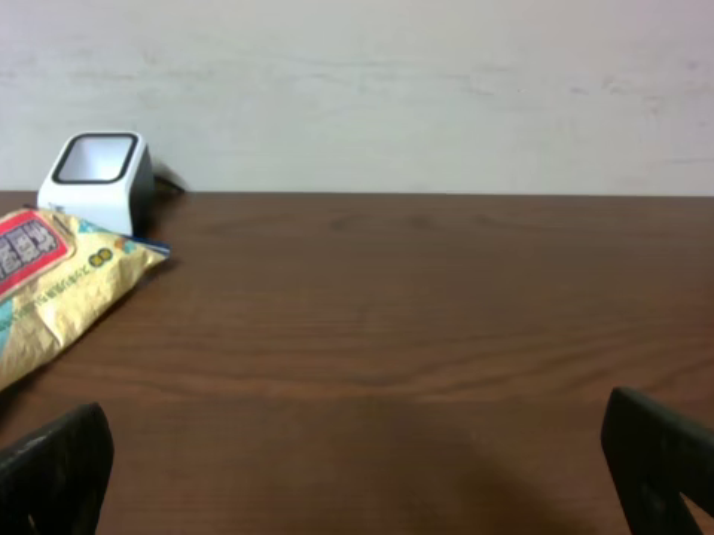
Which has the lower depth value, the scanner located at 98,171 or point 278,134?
The scanner located at 98,171 is in front.
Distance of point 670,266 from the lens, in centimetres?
It's roughly 46.3 centimetres from the lens.
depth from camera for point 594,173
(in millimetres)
Roughly 590 millimetres.
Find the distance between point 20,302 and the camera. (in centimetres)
Around 32.2 centimetres.
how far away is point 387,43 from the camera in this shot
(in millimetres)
It's about 508 millimetres away.
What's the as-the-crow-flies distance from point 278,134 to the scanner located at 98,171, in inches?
Straight line: 7.7 inches.
